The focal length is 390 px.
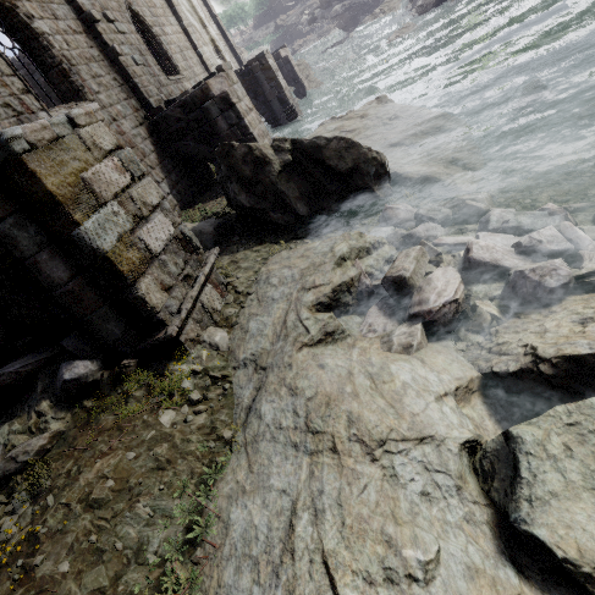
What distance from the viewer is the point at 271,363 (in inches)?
206

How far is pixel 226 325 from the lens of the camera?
650 centimetres

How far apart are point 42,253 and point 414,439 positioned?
15.4ft

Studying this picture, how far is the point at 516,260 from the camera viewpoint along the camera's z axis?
5276mm

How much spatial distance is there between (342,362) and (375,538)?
2.01m

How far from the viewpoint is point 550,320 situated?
431cm

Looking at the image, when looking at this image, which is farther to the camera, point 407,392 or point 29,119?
point 29,119

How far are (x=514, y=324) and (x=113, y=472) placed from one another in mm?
4709

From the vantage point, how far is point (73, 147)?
16.2ft

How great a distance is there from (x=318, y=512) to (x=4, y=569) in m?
2.84

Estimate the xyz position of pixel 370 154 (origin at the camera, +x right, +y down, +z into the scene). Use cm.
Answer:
(154, -306, 816)

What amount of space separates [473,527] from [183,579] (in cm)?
234

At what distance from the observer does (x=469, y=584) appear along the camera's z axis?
2640mm

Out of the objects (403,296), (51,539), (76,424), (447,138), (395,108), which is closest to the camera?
(51,539)

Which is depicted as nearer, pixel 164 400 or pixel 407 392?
pixel 407 392

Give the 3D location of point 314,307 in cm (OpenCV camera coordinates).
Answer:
(24, 12, 587)

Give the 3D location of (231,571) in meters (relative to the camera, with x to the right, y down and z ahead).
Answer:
(-0.54, 2.19, 3.32)

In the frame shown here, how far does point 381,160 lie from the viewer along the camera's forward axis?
8.34m

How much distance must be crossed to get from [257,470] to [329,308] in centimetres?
268

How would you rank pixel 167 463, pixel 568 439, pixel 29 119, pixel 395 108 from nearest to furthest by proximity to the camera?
pixel 568 439
pixel 167 463
pixel 29 119
pixel 395 108

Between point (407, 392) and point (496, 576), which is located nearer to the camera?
point (496, 576)

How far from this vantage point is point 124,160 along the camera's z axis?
18.8 feet

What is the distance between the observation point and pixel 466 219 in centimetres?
700
